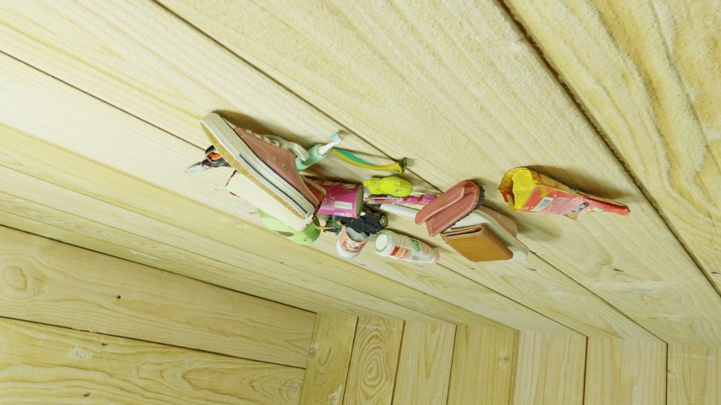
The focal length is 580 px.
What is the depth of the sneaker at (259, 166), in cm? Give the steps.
Edges: (202, 118), (318, 205)
Real size across the line of sight ≈ 24.5 cm
Size in pixels = sqrt((318 - 202)^2 + (205 - 118)^2) = 145 px
Distance from the camera = focal length * real size / size in pixels = 580 * 24.5 / 145 = 98.0 cm
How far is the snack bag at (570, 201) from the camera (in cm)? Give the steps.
Edges: (508, 170), (626, 214)
Real size across the line of sight ≈ 21.5 cm
Size in pixels = sqrt((626 - 508)^2 + (214 - 170)^2) = 126 px
Distance from the camera = focal length * real size / size in pixels = 580 * 21.5 / 126 = 99.0 cm
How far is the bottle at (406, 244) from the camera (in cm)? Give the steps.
Edges: (373, 241), (439, 255)
Real size across the line of sight ≈ 17.7 cm
Size in pixels = sqrt((439 - 373)^2 + (255 - 241)^2) = 67 px
Distance from the camera = focal length * real size / size in pixels = 580 * 17.7 / 67 = 153.2 cm
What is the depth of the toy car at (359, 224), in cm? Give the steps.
Edges: (333, 216), (376, 233)
Real size across the line of sight ≈ 10.5 cm
Size in pixels = sqrt((376 - 333)^2 + (233 - 216)^2) = 46 px
Distance from the camera = focal length * real size / size in pixels = 580 * 10.5 / 46 = 132.4 cm
